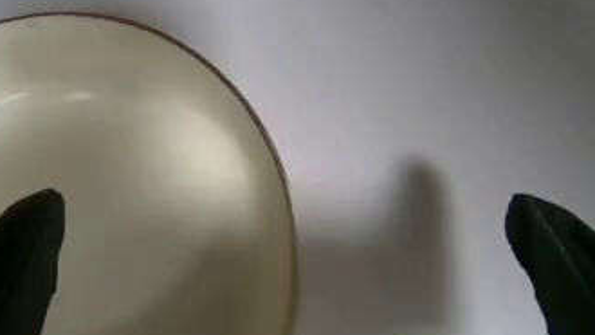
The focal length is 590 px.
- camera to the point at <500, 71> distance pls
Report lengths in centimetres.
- 18.7 cm
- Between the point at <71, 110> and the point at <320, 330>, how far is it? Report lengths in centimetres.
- 10.7 cm
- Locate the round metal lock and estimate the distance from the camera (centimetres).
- no round metal lock visible
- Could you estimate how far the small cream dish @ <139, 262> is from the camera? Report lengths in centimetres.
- 18.4 cm
